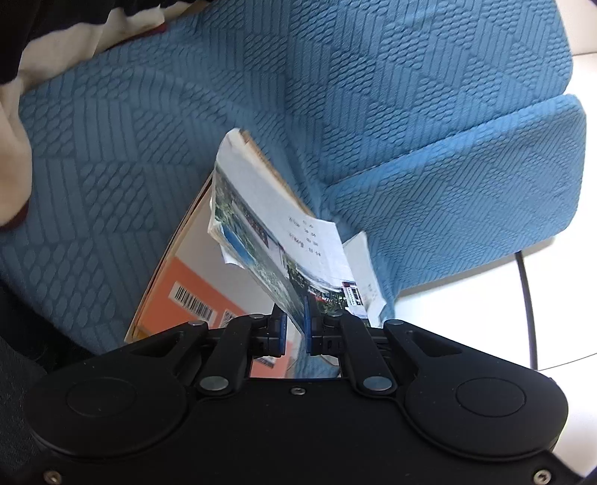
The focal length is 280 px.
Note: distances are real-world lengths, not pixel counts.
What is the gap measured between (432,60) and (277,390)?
0.42m

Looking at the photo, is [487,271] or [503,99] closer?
[503,99]

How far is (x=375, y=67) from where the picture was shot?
1.074 feet

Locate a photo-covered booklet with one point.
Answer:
(269, 238)

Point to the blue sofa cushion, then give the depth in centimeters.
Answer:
(111, 157), 18.8 centimeters

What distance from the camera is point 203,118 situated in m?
0.28

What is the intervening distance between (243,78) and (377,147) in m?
0.23

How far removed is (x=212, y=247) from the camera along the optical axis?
21.4 cm

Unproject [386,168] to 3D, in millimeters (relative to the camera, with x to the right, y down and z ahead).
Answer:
(143, -105, 417)

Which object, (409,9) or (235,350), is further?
(409,9)

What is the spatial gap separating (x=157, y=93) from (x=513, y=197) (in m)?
0.58

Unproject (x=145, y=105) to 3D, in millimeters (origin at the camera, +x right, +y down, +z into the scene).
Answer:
(-144, -124, 222)

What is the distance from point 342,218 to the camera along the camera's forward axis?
1.629ft

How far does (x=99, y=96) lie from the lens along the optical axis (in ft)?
0.59

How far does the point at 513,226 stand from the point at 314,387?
607mm

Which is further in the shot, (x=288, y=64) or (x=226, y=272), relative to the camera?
(x=288, y=64)

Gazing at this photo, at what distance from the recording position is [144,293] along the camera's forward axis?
180mm

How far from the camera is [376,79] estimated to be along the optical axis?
1.115 feet

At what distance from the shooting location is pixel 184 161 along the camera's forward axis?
0.25 m
